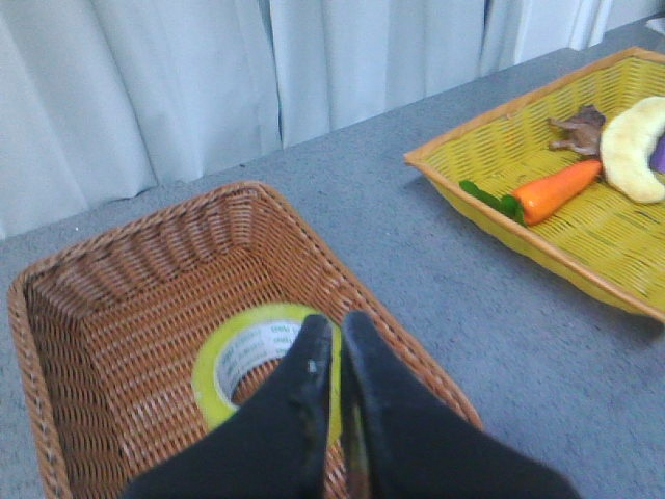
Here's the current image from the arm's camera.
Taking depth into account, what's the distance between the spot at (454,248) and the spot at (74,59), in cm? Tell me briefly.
Estimated: 40.7 cm.
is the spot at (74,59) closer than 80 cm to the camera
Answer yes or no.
Yes
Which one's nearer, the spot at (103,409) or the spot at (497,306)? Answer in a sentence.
The spot at (103,409) is the nearer one.
